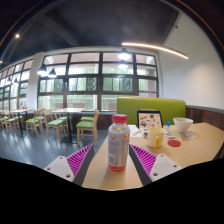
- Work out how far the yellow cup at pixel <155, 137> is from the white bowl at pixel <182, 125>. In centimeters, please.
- ~33.3 centimeters
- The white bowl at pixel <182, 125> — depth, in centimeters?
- ~48.1 centimeters
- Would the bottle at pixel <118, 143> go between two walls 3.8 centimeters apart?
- No
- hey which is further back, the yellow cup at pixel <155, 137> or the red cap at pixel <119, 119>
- The yellow cup
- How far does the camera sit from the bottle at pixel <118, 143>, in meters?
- ~0.220 meters
